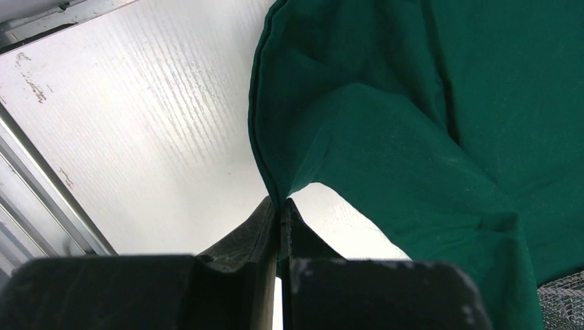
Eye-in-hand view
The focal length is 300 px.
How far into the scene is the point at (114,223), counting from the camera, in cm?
26.5 centimetres.
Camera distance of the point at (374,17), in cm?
22.3 centimetres.
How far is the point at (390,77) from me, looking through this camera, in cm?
24.3 centimetres.
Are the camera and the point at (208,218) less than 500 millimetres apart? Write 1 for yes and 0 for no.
1
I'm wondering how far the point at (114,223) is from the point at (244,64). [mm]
182 millimetres.
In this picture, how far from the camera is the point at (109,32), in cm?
20.9 centimetres.
